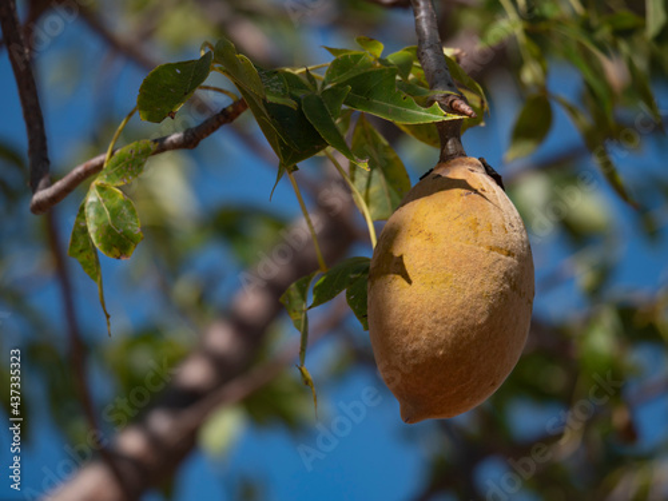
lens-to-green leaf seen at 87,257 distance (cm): 73.0
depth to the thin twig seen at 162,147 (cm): 71.9
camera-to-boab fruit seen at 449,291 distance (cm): 66.3
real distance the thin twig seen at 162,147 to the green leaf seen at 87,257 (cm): 7.8
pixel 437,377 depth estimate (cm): 67.1
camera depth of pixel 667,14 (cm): 102.7
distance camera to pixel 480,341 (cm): 66.4
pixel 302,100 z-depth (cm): 69.6
